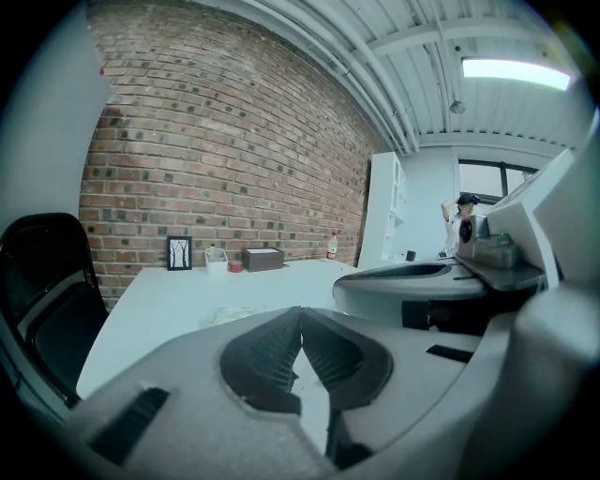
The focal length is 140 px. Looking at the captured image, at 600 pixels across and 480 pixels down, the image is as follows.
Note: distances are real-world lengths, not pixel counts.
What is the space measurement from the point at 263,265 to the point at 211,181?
19.02 inches

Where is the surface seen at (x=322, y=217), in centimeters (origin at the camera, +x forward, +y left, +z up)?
(108.8, -16.6, 16.2)

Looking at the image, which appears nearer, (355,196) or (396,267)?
(396,267)

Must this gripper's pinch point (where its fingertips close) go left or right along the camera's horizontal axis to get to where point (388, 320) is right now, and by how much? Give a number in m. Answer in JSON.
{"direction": "right", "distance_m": 0.046}

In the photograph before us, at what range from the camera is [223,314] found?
250mm

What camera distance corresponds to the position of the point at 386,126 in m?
1.448

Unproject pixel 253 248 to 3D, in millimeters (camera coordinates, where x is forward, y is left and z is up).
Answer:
(775, 266, -63)

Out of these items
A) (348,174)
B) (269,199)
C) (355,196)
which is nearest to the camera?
(269,199)

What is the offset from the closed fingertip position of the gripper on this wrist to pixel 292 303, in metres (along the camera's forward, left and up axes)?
(0.347, 0.034, -0.171)

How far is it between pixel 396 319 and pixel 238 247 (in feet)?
2.481

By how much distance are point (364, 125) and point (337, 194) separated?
106.7 cm

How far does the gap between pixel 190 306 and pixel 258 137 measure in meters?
0.830

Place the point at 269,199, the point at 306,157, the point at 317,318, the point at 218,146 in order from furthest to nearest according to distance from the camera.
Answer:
the point at 306,157 > the point at 269,199 > the point at 218,146 > the point at 317,318

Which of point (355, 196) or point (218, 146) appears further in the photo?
point (355, 196)

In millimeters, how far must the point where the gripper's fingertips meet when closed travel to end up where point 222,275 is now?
583

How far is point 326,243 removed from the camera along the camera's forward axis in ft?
3.863

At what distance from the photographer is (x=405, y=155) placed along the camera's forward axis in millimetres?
1939

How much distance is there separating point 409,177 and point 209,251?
9.270 feet

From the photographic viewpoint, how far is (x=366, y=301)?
8.7 cm

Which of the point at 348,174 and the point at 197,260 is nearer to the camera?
the point at 197,260

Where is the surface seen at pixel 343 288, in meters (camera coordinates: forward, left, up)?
(0.105, -0.034, -0.040)

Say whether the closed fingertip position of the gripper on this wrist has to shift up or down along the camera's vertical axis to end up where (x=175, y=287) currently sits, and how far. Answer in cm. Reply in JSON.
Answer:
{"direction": "down", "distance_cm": 12.0}

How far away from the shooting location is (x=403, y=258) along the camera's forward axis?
149.9 cm

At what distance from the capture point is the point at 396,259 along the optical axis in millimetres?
1397

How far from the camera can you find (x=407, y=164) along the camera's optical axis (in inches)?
76.35

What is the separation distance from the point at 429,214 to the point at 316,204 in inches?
78.80

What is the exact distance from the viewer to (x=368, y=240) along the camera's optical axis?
1.411 m
